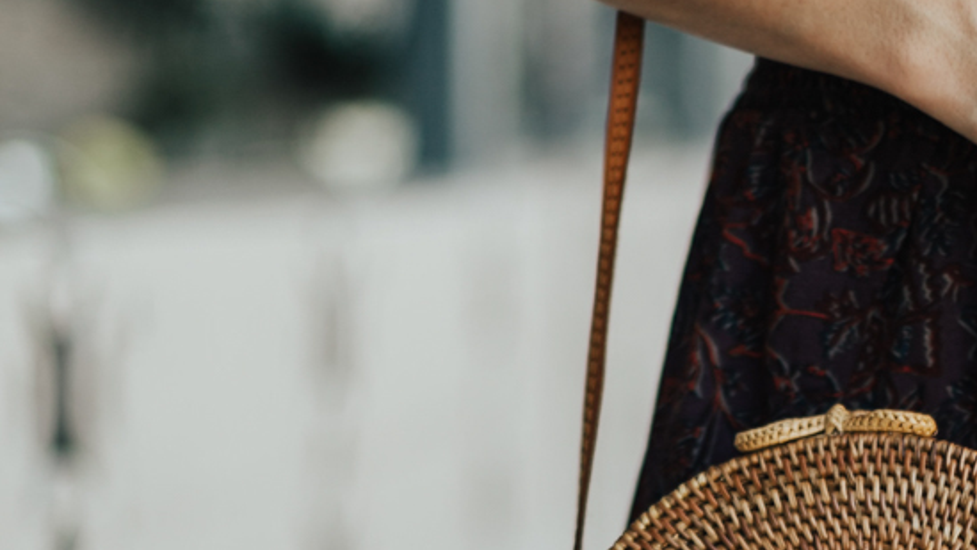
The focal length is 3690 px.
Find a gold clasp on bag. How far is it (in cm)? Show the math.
Pixel: (833, 426)
Endpoints: (737, 435), (931, 419)
Span in pixels = √((931 - 737)² + (435 - 419)²) = 195 px
Physical span ≈ 5.9 cm
Distance = focal length · physical span / span in pixels = 3690 · 5.9 / 195 = 111.6 cm
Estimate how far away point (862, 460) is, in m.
1.105
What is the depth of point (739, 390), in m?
1.190
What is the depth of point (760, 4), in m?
1.105
